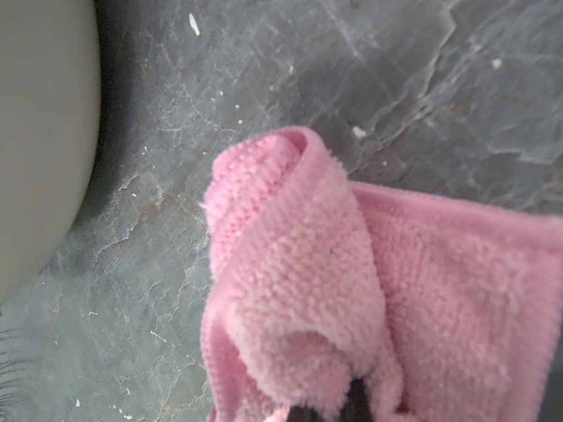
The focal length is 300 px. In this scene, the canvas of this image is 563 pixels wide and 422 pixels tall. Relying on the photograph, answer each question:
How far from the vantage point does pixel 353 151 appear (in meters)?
0.09

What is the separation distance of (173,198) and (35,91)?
0.06 meters

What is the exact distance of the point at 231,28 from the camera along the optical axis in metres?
0.12

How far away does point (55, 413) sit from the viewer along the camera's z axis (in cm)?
35.6

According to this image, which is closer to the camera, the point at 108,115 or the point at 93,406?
the point at 108,115

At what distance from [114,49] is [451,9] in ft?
0.52

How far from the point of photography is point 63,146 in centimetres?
13.7

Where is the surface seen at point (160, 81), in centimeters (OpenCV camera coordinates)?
(-5.2, -5.4, 14.8)

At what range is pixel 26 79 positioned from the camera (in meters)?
0.12

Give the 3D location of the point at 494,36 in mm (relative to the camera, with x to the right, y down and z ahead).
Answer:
(49, -38, 64)

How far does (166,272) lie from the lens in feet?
0.56

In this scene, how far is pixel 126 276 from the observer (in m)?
0.20

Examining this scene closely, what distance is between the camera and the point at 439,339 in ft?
0.26

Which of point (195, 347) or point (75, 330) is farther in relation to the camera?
point (75, 330)

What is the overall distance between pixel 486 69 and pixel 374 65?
2.9cm

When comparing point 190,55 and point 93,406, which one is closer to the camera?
point 190,55

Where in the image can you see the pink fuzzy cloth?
(421,275)
